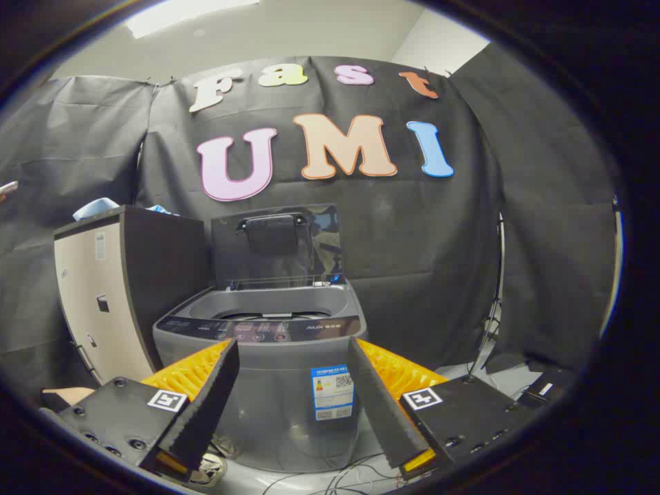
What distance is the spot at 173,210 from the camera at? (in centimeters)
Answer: The distance between the lens and the spot at 173,210 is 66.1 cm.
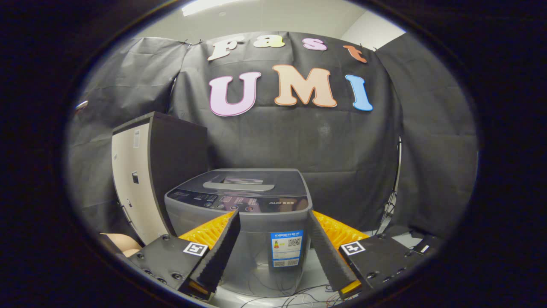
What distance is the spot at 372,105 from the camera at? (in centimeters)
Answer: The distance between the lens and the spot at 372,105 is 66.8 cm.
